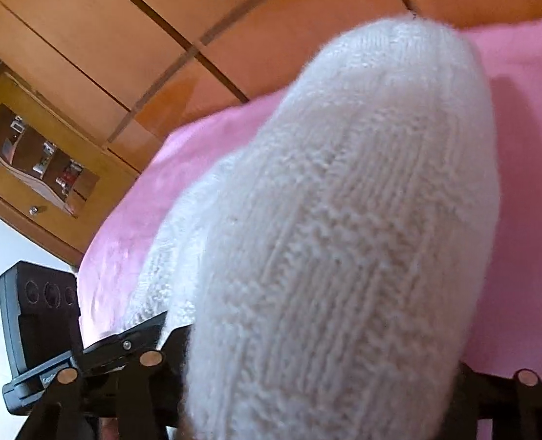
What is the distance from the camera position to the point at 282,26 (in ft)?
1.350

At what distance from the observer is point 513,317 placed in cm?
12.2

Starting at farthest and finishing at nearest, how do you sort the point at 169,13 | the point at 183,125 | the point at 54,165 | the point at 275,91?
the point at 54,165, the point at 183,125, the point at 275,91, the point at 169,13

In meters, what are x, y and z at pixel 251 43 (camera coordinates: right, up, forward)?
(-0.037, 0.303, 0.458)

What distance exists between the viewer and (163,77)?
0.580 metres

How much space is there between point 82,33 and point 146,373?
28.69 inches

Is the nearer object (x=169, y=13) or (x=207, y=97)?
(x=169, y=13)

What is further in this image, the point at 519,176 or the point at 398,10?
the point at 398,10

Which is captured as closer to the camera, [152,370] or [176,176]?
[152,370]

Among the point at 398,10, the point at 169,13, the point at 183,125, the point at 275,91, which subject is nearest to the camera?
the point at 398,10

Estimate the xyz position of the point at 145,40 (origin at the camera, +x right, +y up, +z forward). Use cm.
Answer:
(-25.5, 35.7, 49.0)

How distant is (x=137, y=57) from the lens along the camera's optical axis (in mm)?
537

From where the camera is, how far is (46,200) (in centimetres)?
192.3

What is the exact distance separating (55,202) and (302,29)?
2379 mm

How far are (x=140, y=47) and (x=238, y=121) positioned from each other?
0.905 feet

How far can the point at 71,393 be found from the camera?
0.211 ft

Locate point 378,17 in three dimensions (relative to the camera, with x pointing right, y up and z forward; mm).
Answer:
(145, 288, 337)

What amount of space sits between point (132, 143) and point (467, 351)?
96.9cm

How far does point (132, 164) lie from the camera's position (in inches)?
39.34

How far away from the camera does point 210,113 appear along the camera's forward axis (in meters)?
0.653

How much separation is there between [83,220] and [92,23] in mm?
2101

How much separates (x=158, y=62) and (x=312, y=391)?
25.86 inches

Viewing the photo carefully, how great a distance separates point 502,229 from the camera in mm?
150
